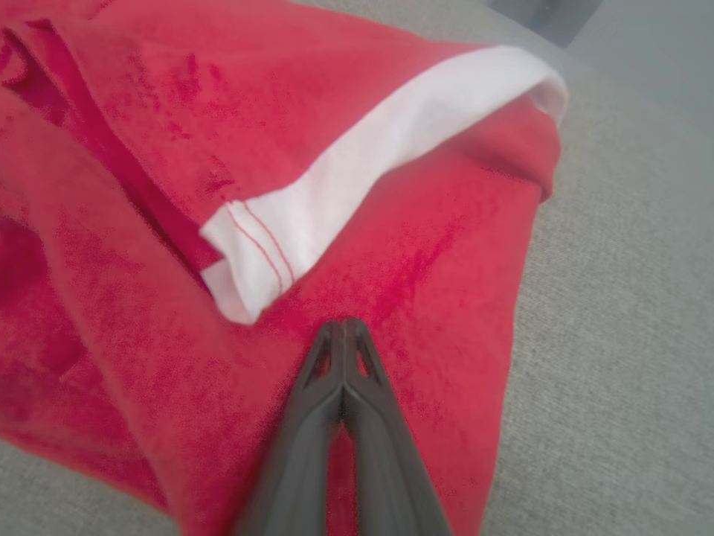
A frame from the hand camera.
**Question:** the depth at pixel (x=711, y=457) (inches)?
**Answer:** Depth: 4.9in.

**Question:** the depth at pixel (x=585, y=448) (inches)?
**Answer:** Depth: 4.6in.

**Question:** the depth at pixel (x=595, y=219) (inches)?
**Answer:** Depth: 5.9in.

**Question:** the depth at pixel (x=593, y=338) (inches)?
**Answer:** Depth: 5.2in.

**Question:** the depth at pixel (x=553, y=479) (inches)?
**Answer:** Depth: 4.4in.

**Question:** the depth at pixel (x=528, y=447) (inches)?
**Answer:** Depth: 4.5in.

